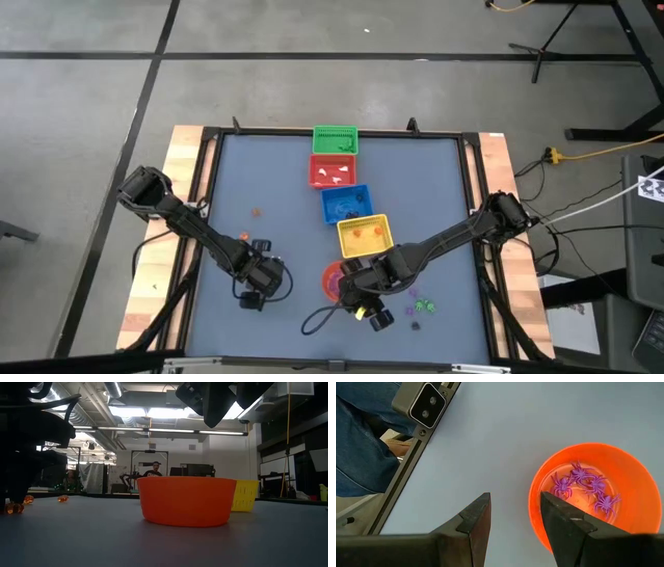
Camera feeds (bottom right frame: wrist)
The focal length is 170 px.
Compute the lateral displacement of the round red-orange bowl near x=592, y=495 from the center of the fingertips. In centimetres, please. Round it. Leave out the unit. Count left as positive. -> -10
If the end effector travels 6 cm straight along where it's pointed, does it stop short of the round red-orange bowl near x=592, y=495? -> yes
